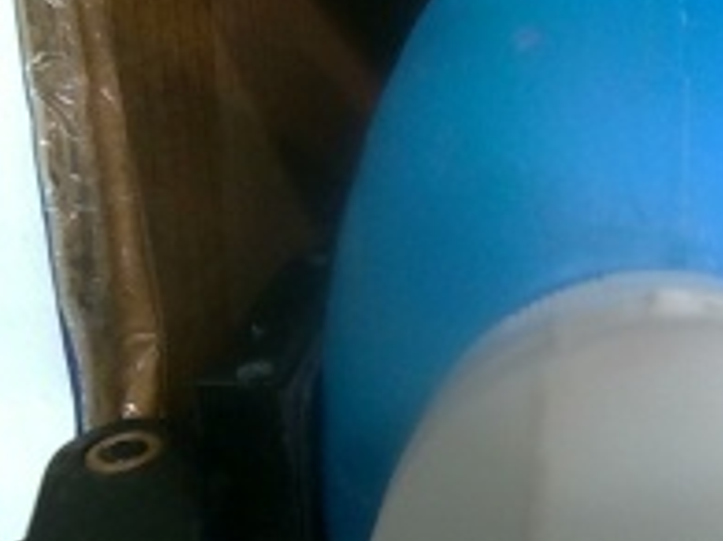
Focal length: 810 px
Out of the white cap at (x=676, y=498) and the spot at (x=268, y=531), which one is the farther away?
The spot at (x=268, y=531) sits farther back.
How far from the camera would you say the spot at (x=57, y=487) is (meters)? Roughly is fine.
The camera is 0.07 meters from the spot at (x=57, y=487).
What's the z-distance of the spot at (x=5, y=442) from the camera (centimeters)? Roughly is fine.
The depth is 27 centimeters.
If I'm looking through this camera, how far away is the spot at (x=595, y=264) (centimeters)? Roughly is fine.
6 centimeters.
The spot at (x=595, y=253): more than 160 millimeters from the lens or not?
No
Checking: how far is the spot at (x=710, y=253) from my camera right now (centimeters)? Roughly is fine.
Roughly 6 centimeters from the viewpoint.
